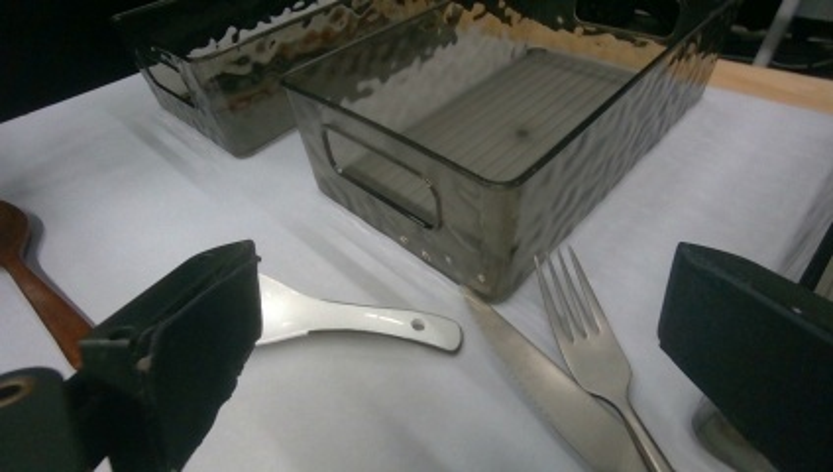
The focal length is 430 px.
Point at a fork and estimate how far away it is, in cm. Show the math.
Pixel: (592, 349)
Edge pixels: (574, 378), (623, 353)
Size in pixels = sqrt((623 - 574)**2 + (378 - 353)**2) = 55 px
Real size ~ 2.3 cm
Depth = focal length * real size / size in pixels = 430 * 2.3 / 55 = 18.0 cm
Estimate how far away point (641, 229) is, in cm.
23.2
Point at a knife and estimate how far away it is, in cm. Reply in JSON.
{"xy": [588, 427], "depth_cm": 16.1}
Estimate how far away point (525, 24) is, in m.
0.368
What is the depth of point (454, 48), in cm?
32.0
